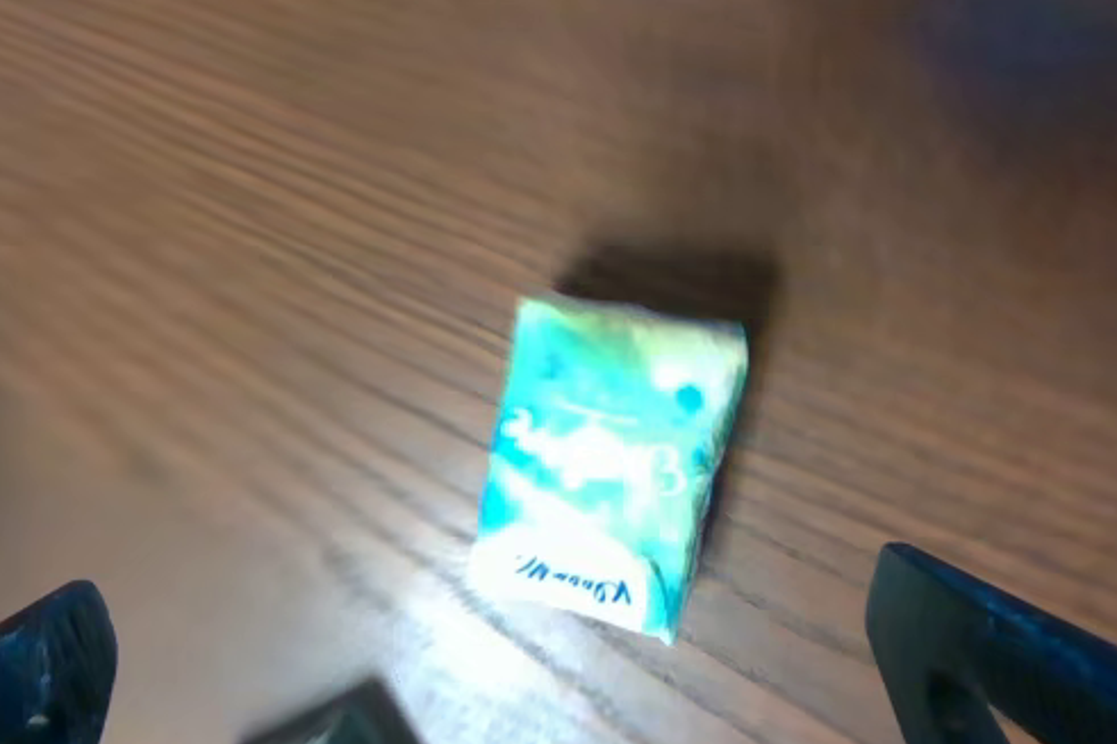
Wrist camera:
Does the teal packet stretch wider than 2 cm?
Yes

real length of the teal packet? I need it in cm. Use a full sentence.
Lengthwise, the teal packet comes in at around 7.3 cm.

How far is the teal packet from where the picture was taken? I need it in cm. Use a full sentence.
As far as I can tell, the teal packet is 16.4 cm from the camera.

